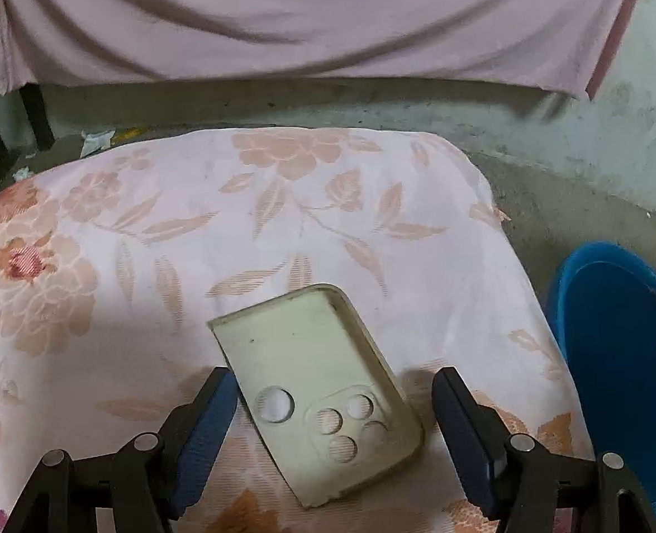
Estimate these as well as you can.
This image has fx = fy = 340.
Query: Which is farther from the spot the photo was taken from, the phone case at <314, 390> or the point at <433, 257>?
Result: The point at <433, 257>.
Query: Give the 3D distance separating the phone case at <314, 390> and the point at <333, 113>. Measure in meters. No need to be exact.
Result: 1.02 meters.
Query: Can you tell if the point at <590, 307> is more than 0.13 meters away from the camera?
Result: Yes.
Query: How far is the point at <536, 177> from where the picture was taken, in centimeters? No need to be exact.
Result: 113 centimeters.
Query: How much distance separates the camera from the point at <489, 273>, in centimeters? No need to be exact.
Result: 14 centimeters.
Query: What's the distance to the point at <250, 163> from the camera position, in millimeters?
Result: 162 millimeters.
